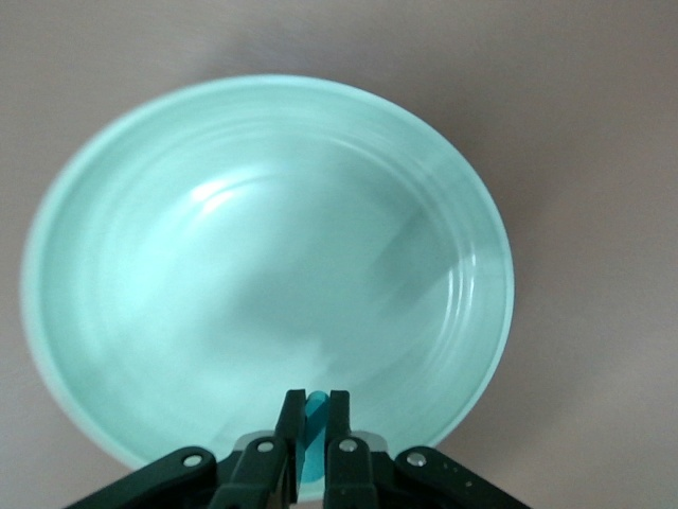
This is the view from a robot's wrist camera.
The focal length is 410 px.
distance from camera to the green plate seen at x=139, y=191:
161 mm
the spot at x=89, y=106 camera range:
160 mm
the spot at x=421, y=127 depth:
149 mm
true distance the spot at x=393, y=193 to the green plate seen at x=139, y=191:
103 mm
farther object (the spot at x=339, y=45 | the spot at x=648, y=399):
The spot at x=648, y=399
